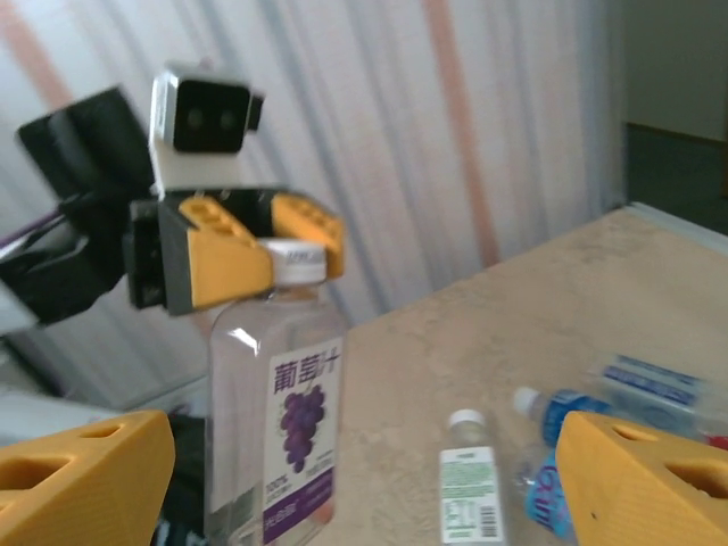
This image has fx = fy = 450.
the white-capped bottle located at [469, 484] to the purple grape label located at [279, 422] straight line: 0.295 m
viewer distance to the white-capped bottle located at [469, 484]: 0.430 m
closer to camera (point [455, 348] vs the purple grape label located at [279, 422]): the purple grape label located at [279, 422]
